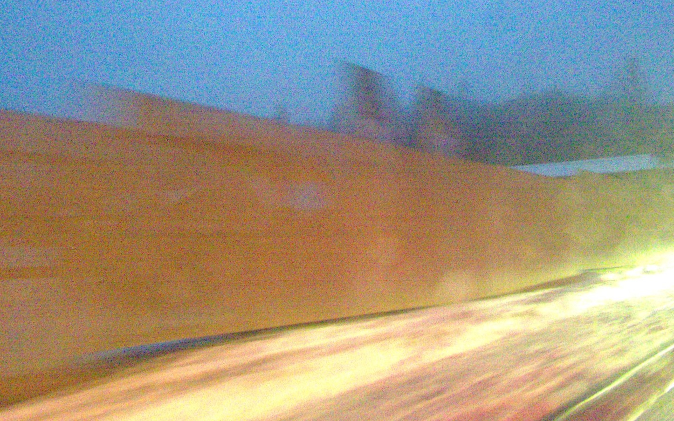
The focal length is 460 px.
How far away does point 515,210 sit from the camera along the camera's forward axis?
7.67 m

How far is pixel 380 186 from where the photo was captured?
5.93 m

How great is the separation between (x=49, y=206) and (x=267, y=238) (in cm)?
189

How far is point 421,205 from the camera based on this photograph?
6.05 m

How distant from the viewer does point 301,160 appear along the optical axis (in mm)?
4788

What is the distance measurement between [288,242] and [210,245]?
0.83 m

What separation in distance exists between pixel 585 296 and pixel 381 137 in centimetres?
416

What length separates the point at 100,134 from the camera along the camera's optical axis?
3566 millimetres

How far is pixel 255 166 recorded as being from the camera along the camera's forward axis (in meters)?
4.43

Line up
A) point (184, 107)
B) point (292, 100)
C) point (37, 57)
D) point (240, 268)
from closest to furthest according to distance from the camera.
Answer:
point (37, 57) < point (184, 107) < point (240, 268) < point (292, 100)

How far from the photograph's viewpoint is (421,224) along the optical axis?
6.07m

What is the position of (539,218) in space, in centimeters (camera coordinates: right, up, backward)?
(355, -14, -821)

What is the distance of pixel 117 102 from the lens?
11.9ft

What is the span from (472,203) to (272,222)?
3.56m

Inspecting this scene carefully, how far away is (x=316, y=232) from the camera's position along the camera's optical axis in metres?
4.92

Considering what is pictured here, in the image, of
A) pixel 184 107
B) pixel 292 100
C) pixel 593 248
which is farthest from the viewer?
pixel 593 248

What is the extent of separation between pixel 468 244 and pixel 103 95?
511 centimetres

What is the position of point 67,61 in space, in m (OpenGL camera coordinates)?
(-1.95, 1.04, -3.32)

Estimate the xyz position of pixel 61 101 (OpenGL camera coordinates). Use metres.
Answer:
(-2.01, 0.77, -3.34)

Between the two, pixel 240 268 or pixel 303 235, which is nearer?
pixel 240 268

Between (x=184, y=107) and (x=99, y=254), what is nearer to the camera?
(x=99, y=254)

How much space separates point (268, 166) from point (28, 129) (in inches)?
78.9
